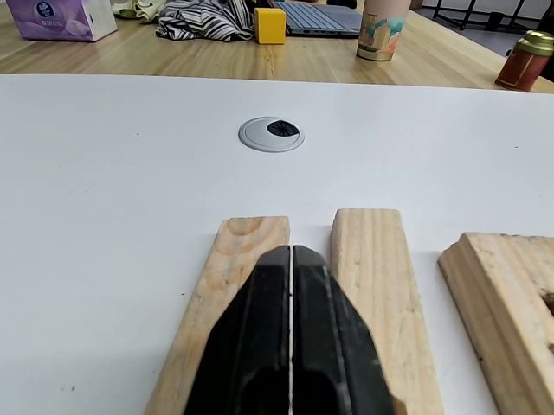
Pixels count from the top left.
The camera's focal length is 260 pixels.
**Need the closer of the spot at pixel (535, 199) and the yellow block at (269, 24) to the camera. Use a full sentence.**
Between the yellow block at (269, 24) and the spot at pixel (535, 199), the nearer to the camera turns out to be the spot at pixel (535, 199).

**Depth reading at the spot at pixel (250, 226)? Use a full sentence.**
In this image, the depth of the spot at pixel (250, 226) is roughly 14.6cm.

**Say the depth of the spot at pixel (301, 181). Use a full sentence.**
The z-distance from the camera to the spot at pixel (301, 181) is 20.8cm.

